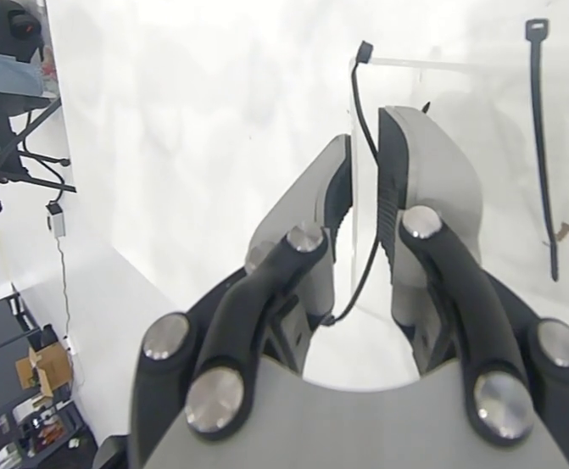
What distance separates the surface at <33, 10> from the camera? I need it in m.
Approx. 2.376 m.

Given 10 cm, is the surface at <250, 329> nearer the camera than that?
Yes.

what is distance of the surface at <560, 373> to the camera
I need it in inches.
Approx. 2.5 in.

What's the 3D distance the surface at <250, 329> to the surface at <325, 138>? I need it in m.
Approx. 0.125 m.

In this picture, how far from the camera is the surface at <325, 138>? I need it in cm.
Approx. 18.1 cm.

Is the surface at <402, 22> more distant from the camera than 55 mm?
Yes.

